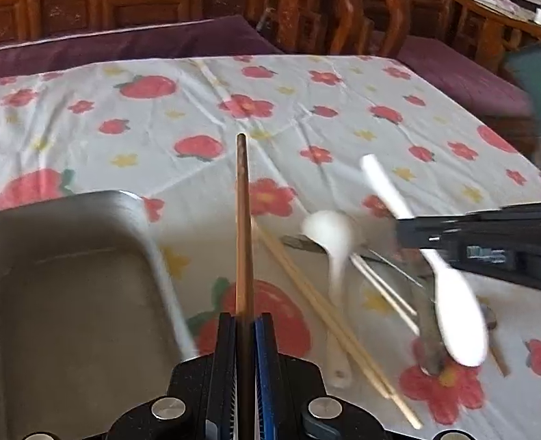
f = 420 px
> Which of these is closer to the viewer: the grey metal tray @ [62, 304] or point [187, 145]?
the grey metal tray @ [62, 304]
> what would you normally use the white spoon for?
eating, stirring or scooping food
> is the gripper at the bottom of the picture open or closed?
closed on a thin brown stick
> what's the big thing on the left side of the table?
a grey metal tray
